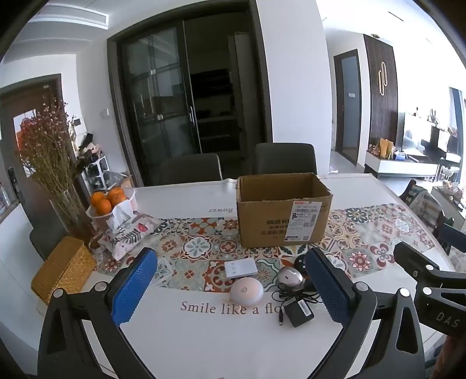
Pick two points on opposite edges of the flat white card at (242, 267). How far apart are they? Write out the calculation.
Actual span ≈ 7.6 cm
Opposite edges: (225, 271), (256, 265)
Span in the image = √((256 - 225)² + (271 - 265)²) = 32 px
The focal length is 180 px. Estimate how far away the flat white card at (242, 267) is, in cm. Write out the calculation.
Depth = focal length × actual span / span in the image = 180 × 7.6 / 32 = 42.8 cm
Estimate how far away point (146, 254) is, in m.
0.10
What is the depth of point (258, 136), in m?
1.74
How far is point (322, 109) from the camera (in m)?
1.35
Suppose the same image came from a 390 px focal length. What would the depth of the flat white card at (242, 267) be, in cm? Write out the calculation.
Depth = focal length × actual span / span in the image = 390 × 7.6 / 32 = 92.6 cm
